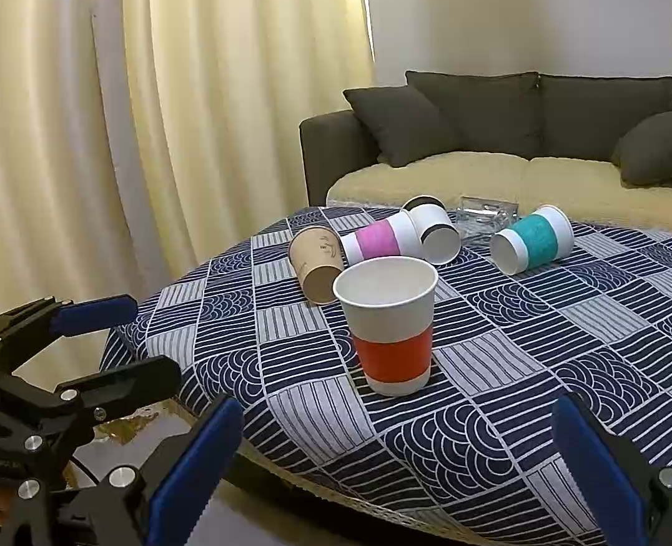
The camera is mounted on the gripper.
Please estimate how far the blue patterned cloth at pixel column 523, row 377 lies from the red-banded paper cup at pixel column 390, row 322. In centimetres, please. Approx. 13 cm
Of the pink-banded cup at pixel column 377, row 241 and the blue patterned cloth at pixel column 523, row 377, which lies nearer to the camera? The blue patterned cloth
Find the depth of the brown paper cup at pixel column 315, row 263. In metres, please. Approx. 0.42 m
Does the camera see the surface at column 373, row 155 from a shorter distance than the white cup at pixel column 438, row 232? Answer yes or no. No
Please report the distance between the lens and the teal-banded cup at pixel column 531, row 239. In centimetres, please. Approx. 40 cm
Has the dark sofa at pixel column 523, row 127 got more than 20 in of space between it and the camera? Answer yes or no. Yes
